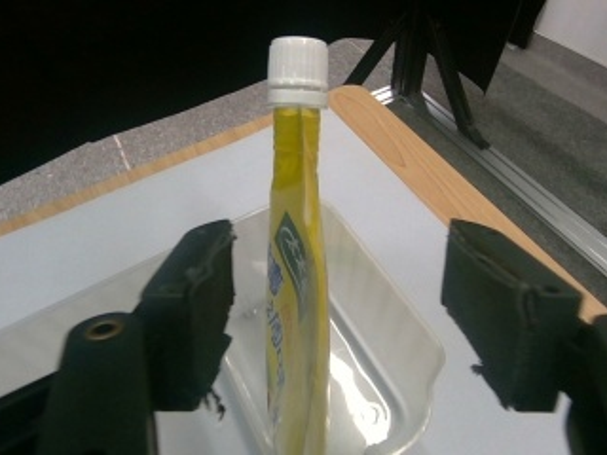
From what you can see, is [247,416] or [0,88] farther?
[0,88]

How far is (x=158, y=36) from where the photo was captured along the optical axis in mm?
1074

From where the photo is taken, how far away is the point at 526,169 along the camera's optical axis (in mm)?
1232

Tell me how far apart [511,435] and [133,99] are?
1208mm

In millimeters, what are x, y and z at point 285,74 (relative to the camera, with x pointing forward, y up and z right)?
(125, 46, -5)

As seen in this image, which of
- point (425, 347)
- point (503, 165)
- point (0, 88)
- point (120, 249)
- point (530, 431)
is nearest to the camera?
point (425, 347)

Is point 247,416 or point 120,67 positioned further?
point 120,67

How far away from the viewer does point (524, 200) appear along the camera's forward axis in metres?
1.158

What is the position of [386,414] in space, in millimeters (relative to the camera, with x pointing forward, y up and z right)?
(263, -119, 53)

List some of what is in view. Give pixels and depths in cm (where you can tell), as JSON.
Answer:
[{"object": "pouch", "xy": [296, 285]}, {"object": "tub", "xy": [378, 313], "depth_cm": 24.1}, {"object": "ribbed white plastic cap", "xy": [300, 71], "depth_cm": 13.1}]

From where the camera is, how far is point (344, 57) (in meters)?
1.503

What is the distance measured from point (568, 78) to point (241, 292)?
1646 millimetres

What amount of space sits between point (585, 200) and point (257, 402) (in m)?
1.223

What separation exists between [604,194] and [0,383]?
139.2cm

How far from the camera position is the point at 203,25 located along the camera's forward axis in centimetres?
111.4

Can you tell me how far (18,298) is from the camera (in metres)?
0.333

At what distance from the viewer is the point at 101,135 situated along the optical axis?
3.924 feet

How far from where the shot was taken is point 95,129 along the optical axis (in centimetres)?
117.3
